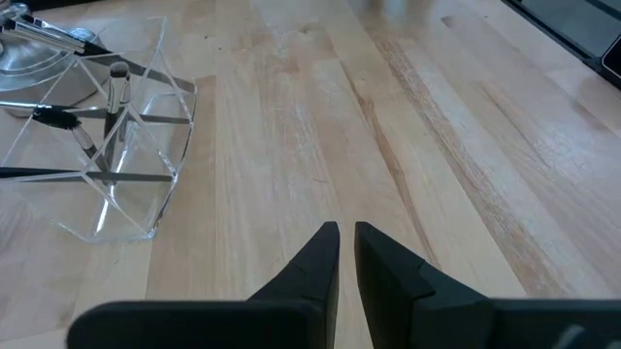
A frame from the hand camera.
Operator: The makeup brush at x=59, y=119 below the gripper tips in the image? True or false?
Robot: False.
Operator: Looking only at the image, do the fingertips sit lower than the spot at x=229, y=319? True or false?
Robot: False.
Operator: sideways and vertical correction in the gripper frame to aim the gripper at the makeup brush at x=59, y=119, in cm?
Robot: Left by 12.0 cm / up by 3.3 cm.
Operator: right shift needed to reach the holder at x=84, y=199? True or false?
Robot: False.
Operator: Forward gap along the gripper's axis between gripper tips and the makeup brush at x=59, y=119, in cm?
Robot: 3.8 cm.
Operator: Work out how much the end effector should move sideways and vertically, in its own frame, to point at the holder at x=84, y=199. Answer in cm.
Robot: Left by 20.2 cm / down by 5.1 cm.
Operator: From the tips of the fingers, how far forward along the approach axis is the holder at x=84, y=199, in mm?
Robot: 143 mm.
